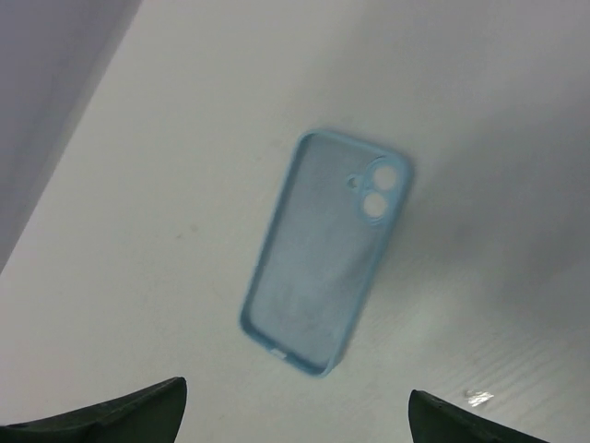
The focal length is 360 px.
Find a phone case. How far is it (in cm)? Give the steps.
Position in the image: (345, 188)
Edges: (267, 232), (374, 271)
Size in the image = sqrt((374 - 267)^2 + (271 - 232)^2) = 114 px
Actual size: about 7.4 cm
Depth = focal length * actual size / size in the image = 360 * 7.4 / 114 = 23.4 cm
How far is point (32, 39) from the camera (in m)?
0.316
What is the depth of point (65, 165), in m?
0.333
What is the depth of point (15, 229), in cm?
39.4
